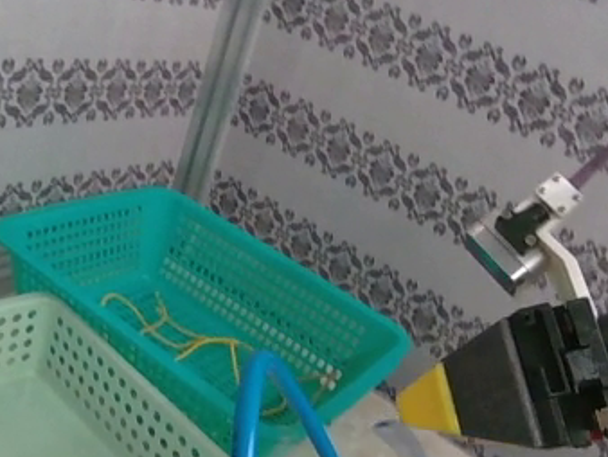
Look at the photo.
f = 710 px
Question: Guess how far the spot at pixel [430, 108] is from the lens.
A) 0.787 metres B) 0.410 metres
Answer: A

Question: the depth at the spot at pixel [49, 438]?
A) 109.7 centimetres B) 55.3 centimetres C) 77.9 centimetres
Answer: B

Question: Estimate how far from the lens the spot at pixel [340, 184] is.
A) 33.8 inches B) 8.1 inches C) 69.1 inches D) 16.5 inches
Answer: A

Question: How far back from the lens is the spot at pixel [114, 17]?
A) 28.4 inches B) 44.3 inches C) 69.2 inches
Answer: A

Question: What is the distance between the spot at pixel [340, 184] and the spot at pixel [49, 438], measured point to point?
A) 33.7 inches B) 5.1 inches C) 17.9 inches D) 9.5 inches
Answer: C

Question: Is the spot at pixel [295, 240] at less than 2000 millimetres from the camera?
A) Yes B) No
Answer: A

